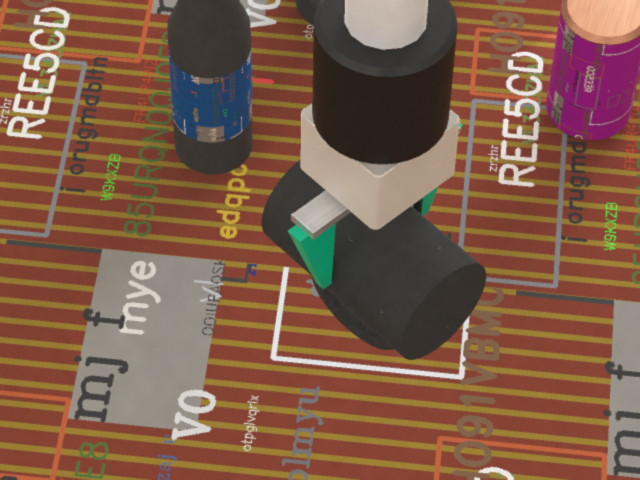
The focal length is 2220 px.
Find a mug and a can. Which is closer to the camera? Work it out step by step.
Mug: pixel (385, 273), depth ≈ 117.7 cm
Can: pixel (594, 67), depth ≈ 163.8 cm
Comparison: 117.7 < 163.8
Answer: mug
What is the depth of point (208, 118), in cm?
163.3
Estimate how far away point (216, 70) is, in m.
1.589
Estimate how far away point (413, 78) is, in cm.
105.8
